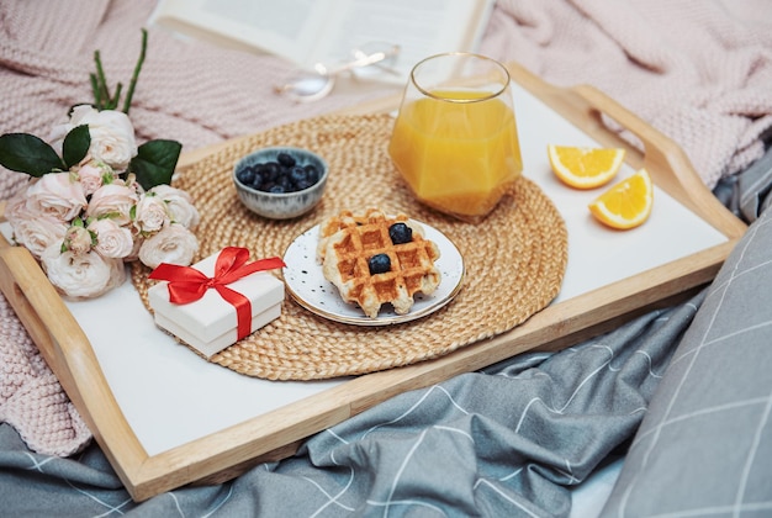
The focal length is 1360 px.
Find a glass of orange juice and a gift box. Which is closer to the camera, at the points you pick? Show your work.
Glass of orange juice: at (458, 135), depth ≈ 116.9 cm
Gift box: at (215, 300), depth ≈ 105.8 cm
Compare the depths: 105.8 < 116.9
Closer: gift box
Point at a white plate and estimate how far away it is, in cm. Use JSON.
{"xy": [352, 313], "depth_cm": 109.6}
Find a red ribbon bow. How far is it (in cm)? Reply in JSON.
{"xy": [223, 276], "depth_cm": 107.3}
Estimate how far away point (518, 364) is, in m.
1.125
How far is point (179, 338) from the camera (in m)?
1.077
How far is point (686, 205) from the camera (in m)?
1.259
